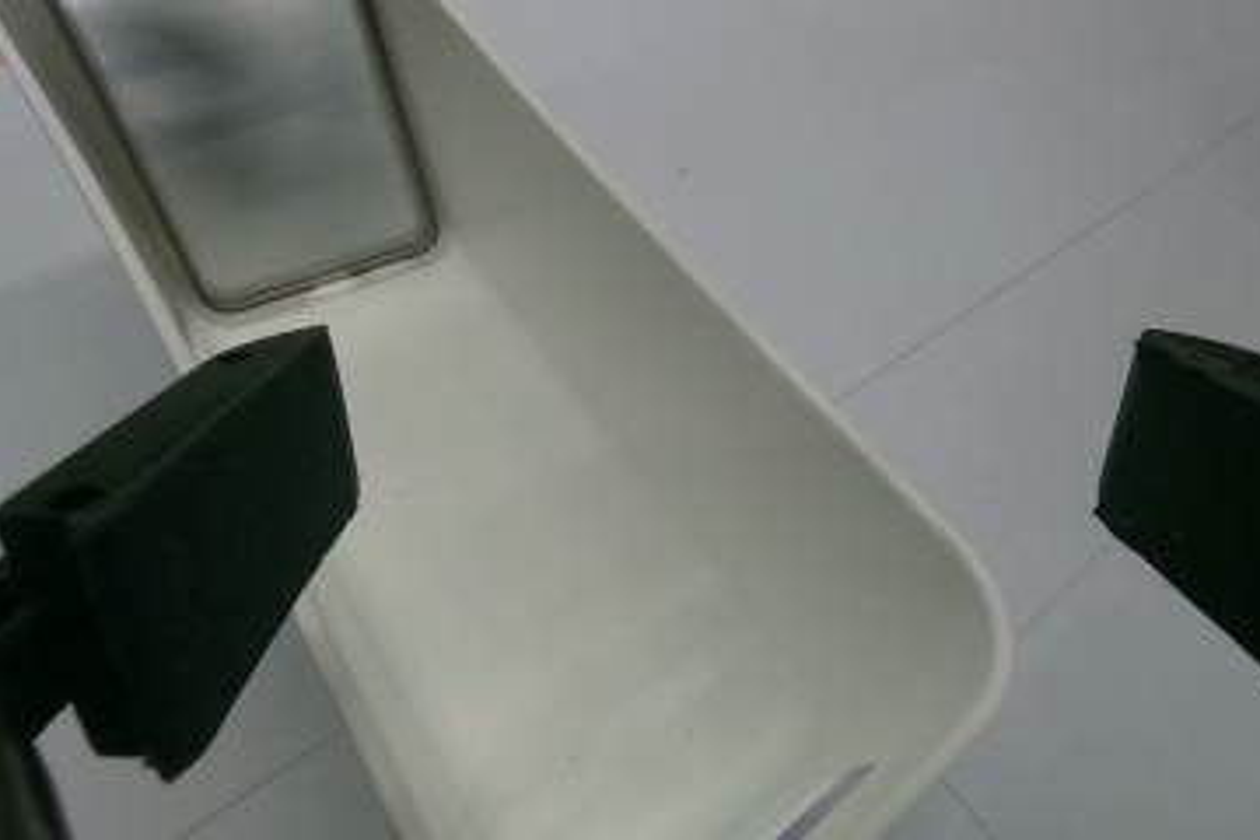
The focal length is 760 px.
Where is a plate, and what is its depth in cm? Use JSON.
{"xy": [253, 159], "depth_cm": 23.2}
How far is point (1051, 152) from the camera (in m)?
0.36
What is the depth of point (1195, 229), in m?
0.34
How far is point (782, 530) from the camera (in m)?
0.18
